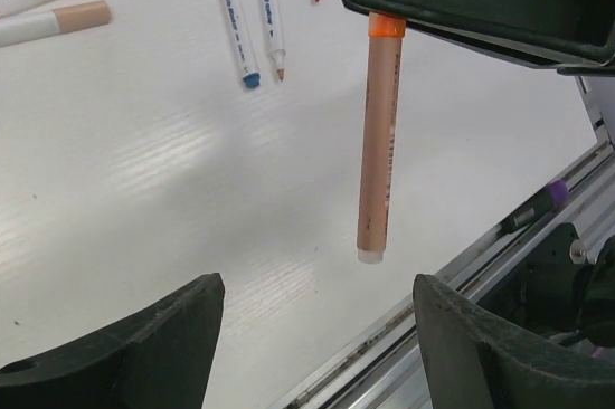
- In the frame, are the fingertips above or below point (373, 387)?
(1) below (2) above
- (2)
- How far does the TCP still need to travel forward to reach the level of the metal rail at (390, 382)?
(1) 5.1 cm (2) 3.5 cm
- (1)
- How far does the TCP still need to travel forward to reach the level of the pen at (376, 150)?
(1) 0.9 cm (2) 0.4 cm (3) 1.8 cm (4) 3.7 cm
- (4)
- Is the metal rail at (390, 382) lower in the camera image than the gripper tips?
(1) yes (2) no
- (1)
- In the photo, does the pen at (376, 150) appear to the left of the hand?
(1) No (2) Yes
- (1)
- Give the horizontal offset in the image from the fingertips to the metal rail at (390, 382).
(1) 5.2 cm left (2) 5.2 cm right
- (2)
